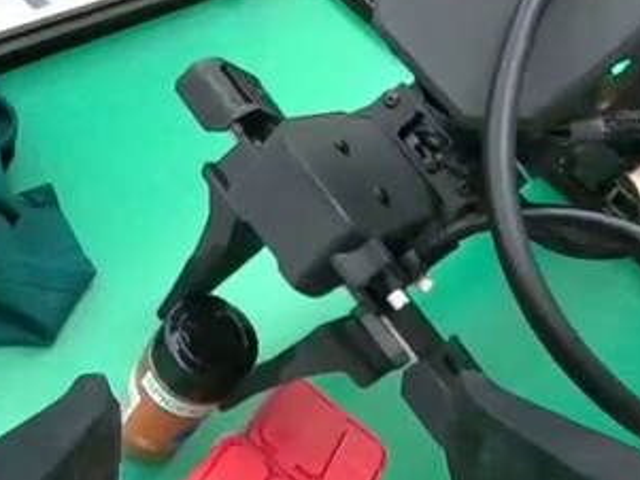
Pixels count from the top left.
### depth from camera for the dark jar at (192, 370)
28.3 cm.

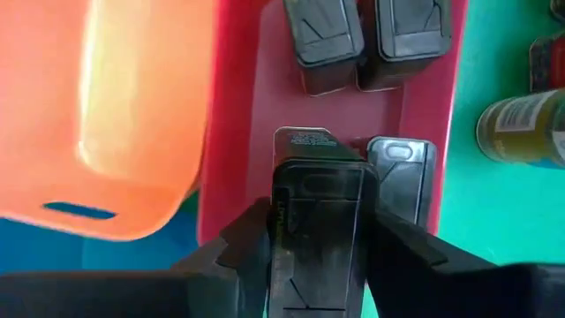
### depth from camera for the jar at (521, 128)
15.8 cm.

